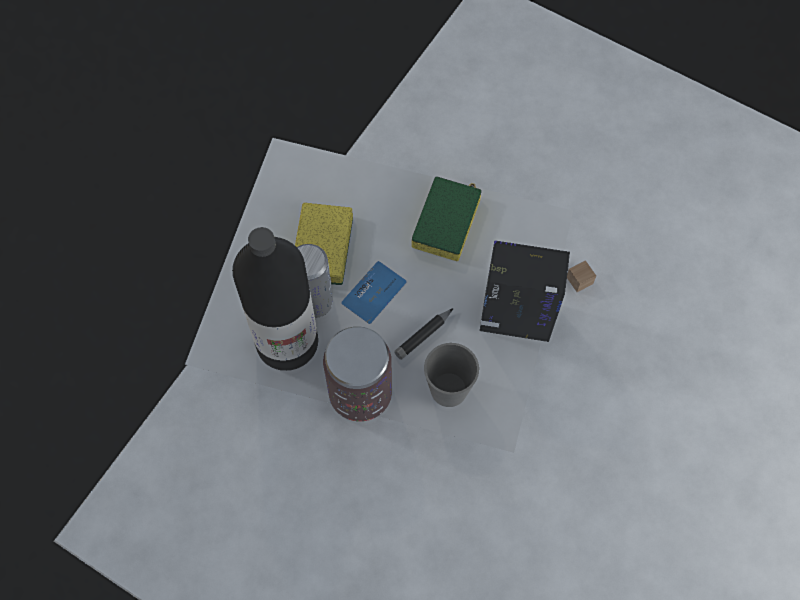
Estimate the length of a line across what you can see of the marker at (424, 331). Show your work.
Actual size ~ 10.5 cm
Edges: (397, 355), (452, 308)
Size in the image = sqrt((452 - 397)**2 + (355 - 308)**2) = 72 px
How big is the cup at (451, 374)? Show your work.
Actual size ~ 8.4 cm
Edges: (451, 343), (451, 406)
Size in the image = 406 - 343 = 63 px
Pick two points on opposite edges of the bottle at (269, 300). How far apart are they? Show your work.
Actual size ~ 8.5 cm
Edges: (243, 309), (308, 288)
Size in the image = sqrt((308 - 243)**2 + (309 - 288)**2) = 68 px
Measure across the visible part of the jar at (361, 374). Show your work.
Actual size ~ 8.4 cm
Edges: (325, 374), (391, 374)
Size in the image = 391 - 325 = 66 px
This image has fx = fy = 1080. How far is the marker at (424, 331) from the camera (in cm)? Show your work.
Distance = focal length * actual size / size in the image = 1080 * 10.5 / 72 = 157.5 cm
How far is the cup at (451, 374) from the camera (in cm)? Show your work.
Distance = focal length * actual size / size in the image = 1080 * 8.4 / 63 = 144.0 cm
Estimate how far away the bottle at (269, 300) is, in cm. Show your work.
Distance = focal length * actual size / size in the image = 1080 * 8.5 / 68 = 135.0 cm
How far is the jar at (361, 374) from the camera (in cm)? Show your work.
Distance = focal length * actual size / size in the image = 1080 * 8.4 / 66 = 137.5 cm
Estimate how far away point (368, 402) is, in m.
1.395
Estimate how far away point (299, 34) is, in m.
2.531
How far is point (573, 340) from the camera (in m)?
1.516
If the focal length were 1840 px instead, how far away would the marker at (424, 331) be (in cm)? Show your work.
Distance = focal length * actual size / size in the image = 1840 * 10.5 / 72 = 268.3 cm
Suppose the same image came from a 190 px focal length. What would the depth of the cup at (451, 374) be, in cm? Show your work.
Distance = focal length * actual size / size in the image = 190 * 8.4 / 63 = 25.3 cm
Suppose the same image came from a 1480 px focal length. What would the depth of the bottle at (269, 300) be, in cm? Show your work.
Distance = focal length * actual size / size in the image = 1480 * 8.5 / 68 = 185.0 cm
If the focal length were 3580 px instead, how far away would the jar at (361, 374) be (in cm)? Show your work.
Distance = focal length * actual size / size in the image = 3580 * 8.4 / 66 = 455.6 cm
